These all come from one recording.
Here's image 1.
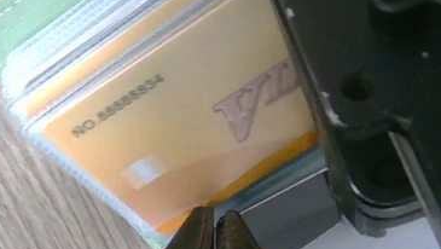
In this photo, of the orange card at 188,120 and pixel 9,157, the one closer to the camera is the orange card at 188,120.
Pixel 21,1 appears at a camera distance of 13 centimetres.
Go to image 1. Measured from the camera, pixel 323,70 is 7 centimetres away.
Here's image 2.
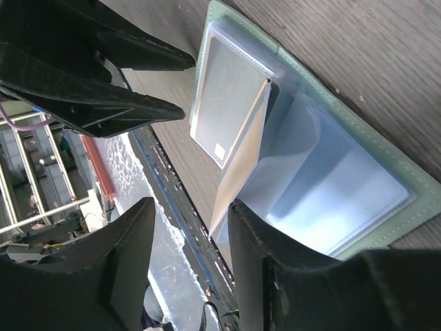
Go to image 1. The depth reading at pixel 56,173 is 16 centimetres.
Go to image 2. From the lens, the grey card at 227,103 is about 18 centimetres away.
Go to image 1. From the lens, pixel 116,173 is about 13 centimetres away.
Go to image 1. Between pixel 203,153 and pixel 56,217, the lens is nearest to pixel 203,153.
